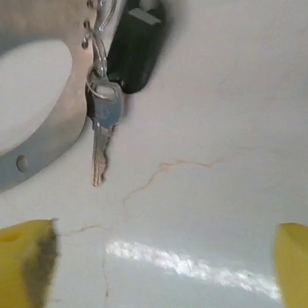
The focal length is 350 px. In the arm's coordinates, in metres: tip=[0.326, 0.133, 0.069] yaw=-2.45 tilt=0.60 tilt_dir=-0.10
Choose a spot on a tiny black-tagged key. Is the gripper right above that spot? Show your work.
Tiny black-tagged key: at (136, 39)
Where the gripper would land: (222, 189)
Error right in the picture ≈ -0.036 m
Error up in the picture ≈ 0.062 m
Picture right, in the arm's axes = (cos(yaw), sin(yaw)) = (cos(-2.45), sin(-2.45)) = (-0.770, -0.638)
Picture up, in the arm's axes = (-sin(yaw), cos(yaw)) = (0.638, -0.770)
Move = error right × picture right + error up × picture up = -0.036 × (-0.770, -0.638) + 0.062 × (0.638, -0.770) = (0.067, -0.025) m
Goal = tip + move = (0.326, 0.133) + (0.067, -0.025) = (0.393, 0.108) m
Length of the move = √(0.067² + (-0.025)²) = 0.072 m
Lined up (within 0.02 m)? 0.072 ≥ 0.02, so no
